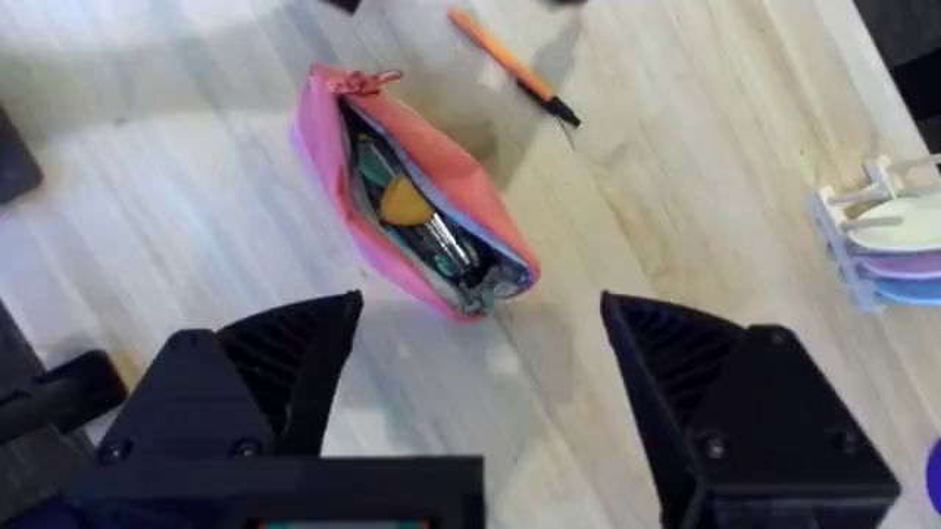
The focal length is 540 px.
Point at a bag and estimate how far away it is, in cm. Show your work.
Location: (413, 207)
Edges: (331, 67), (487, 312)
Span in pixels = √((487 − 331)² + (312 − 67)²) = 290 px
True span ≈ 20.9 cm
Depth = focal length × true span ÷ span in pixels = 540 × 20.9 ÷ 290 = 38.9 cm
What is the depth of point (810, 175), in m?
0.503
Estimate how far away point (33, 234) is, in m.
0.404
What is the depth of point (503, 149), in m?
0.459
